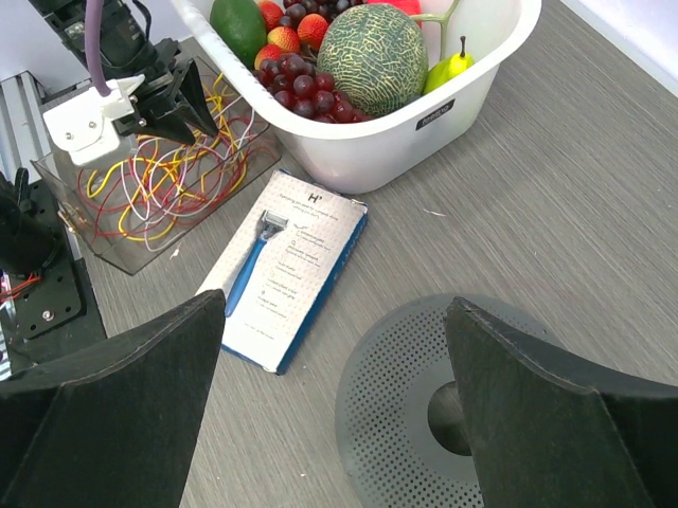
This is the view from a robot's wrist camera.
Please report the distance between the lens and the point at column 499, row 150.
18.9 inches
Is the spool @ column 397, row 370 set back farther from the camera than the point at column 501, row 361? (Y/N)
Y
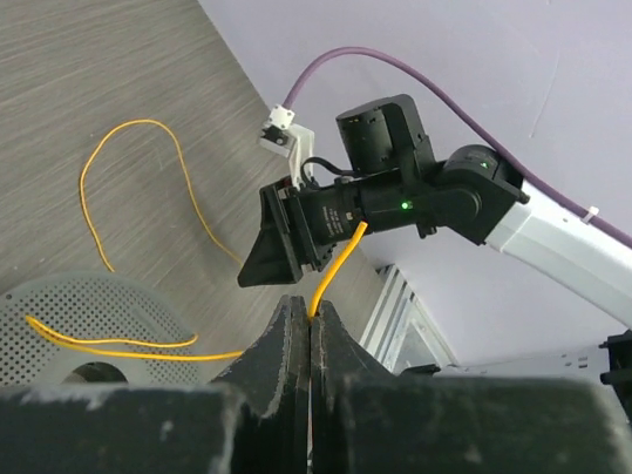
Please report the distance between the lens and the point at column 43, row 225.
16.1 inches
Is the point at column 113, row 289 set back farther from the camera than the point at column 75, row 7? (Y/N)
N
